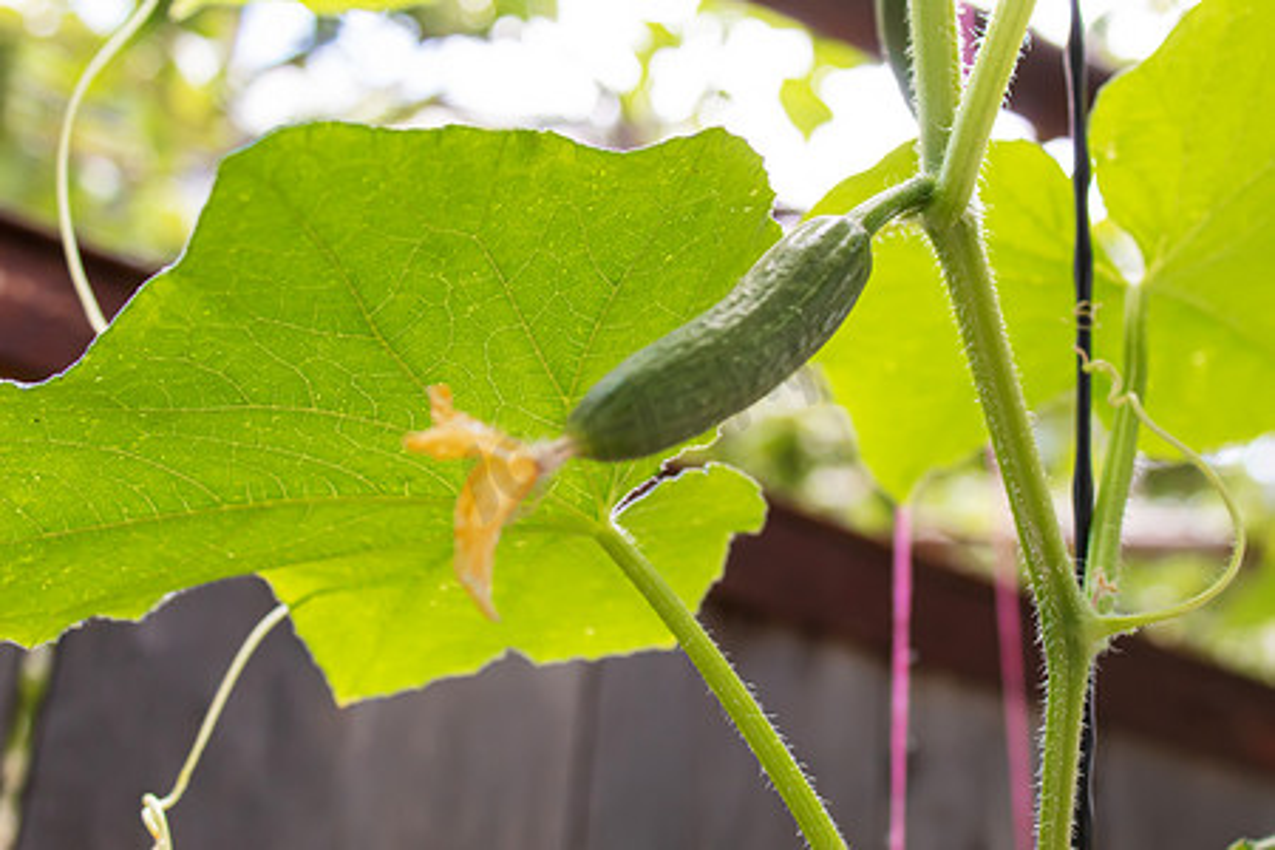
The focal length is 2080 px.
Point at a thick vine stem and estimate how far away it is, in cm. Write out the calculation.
Location: (1007, 417)
Edges: (953, 228), (1069, 621)
Size in the image = sqrt((1069 - 953)^2 + (621 - 228)^2) = 410 px
Actual size ≈ 7.1 cm
Distance from the camera = focal length * actual size / size in the image = 2080 * 7.1 / 410 = 36.0 cm
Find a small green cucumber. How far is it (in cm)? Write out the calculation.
Location: (729, 347)
Edges: (579, 454), (871, 242)
Size in the image = sqrt((871 - 579)^2 + (454 - 242)^2) = 361 px
Actual size ≈ 5.3 cm
Distance from the camera = focal length * actual size / size in the image = 2080 * 5.3 / 361 = 30.5 cm
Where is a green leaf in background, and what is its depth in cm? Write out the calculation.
Location: (922, 330)
Edges: (871, 468), (1044, 151)
Size in the image = sqrt((1044 - 871)^2 + (468 - 151)^2) = 361 px
Actual size ≈ 9.2 cm
Distance from the camera = focal length * actual size / size in the image = 2080 * 9.2 / 361 = 53.0 cm
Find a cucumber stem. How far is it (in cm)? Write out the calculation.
Location: (1120, 454)
Edges: (1097, 596), (1140, 287)
Size in the image = sqrt((1140 - 1097)^2 + (596 - 287)^2) = 312 px
Actual size ≈ 6.0 cm
Distance from the camera = focal length * actual size / size in the image = 2080 * 6.0 / 312 = 40.0 cm
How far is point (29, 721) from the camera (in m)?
0.675
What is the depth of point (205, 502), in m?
0.406
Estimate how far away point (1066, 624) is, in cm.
36.7
